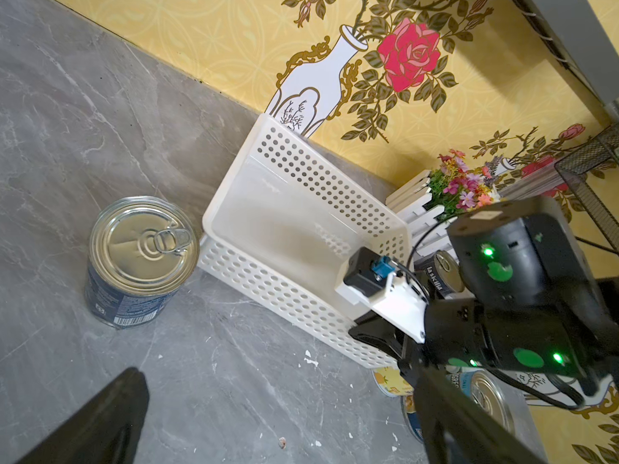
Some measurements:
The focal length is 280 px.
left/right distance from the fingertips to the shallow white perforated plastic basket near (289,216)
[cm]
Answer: 2.4 centimeters right
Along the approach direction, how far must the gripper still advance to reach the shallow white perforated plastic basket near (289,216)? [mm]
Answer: 386 millimeters
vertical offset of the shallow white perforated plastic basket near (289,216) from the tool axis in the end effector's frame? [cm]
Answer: 12.5 centimeters down
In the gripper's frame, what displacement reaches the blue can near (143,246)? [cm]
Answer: 11.0 centimeters left, 3.4 centimeters down and 14.0 centimeters forward
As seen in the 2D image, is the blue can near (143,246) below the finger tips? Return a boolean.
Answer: False
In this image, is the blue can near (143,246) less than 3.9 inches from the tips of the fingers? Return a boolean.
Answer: False
